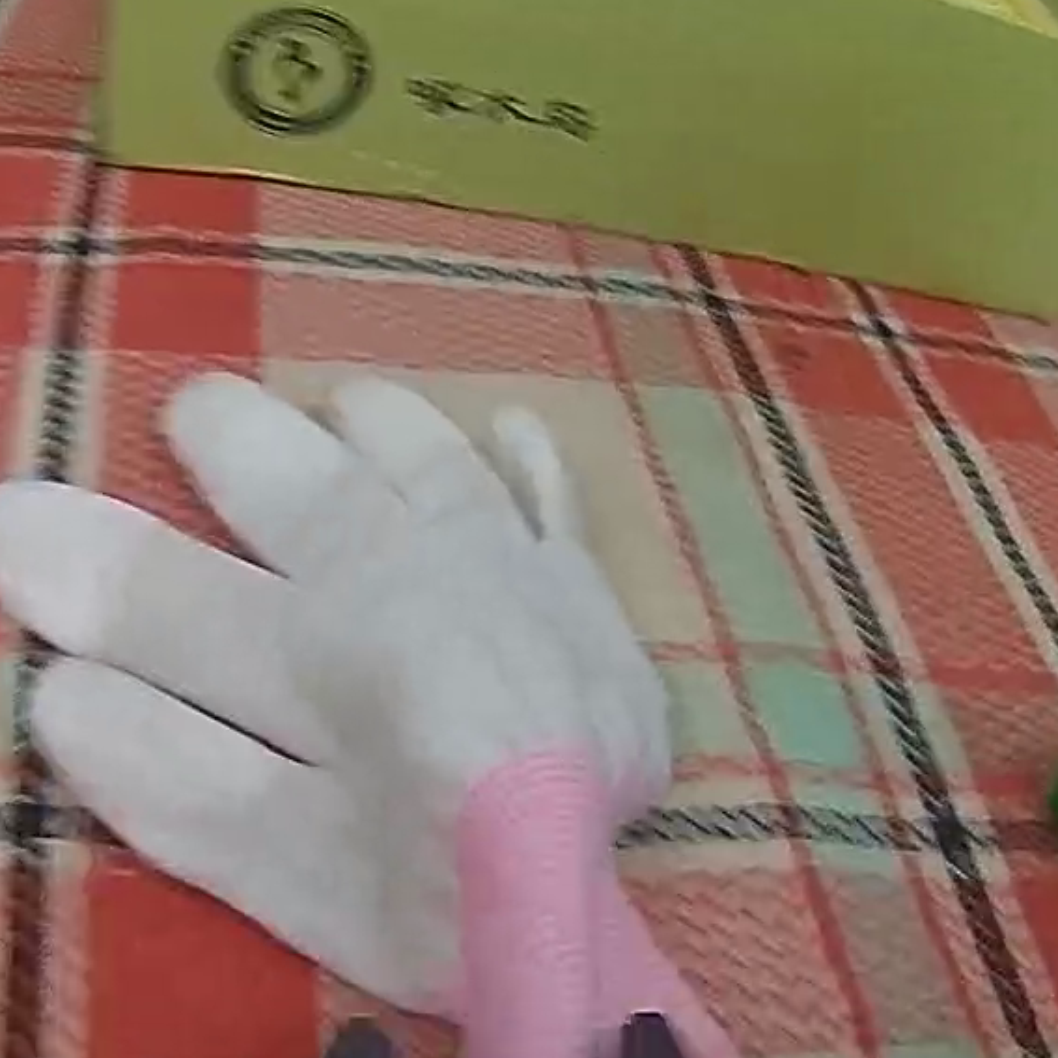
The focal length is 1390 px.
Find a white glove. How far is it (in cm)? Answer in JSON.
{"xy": [389, 737], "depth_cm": 18.9}
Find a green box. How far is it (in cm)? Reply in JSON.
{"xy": [316, 23], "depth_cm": 29.0}
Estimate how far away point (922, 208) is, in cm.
34.1
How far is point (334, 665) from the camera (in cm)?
19.8
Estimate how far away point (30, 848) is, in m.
0.19
